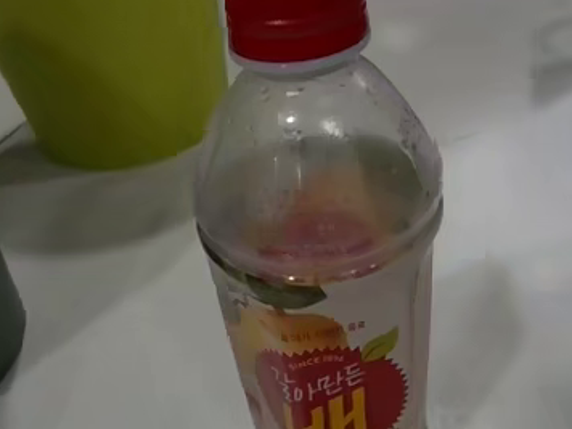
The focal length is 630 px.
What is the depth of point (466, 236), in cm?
36.8
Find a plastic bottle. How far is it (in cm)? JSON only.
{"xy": [317, 211], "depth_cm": 14.7}
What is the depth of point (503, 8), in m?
0.60
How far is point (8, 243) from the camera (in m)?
0.42
